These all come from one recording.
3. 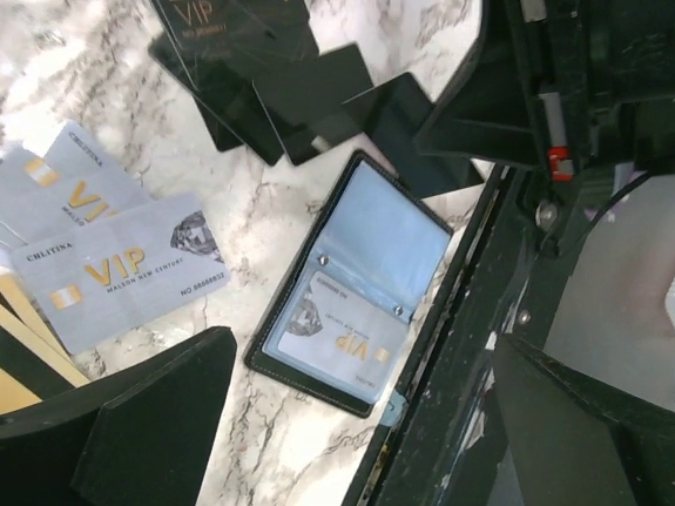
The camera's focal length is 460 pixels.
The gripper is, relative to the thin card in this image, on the right.
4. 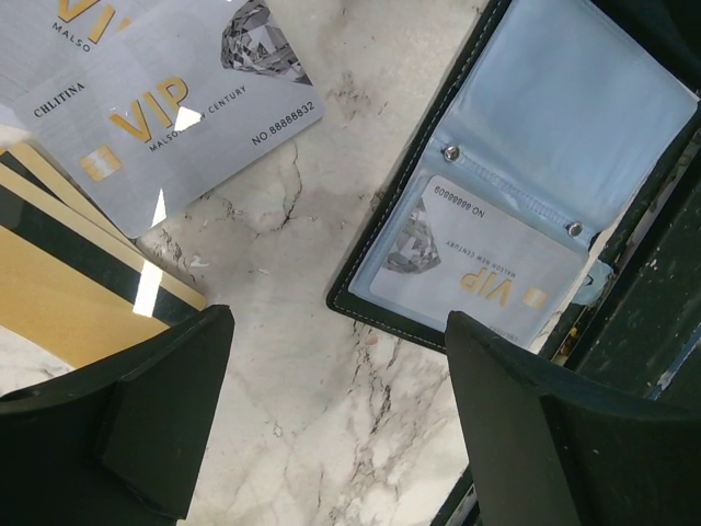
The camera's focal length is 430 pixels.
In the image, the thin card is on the right.
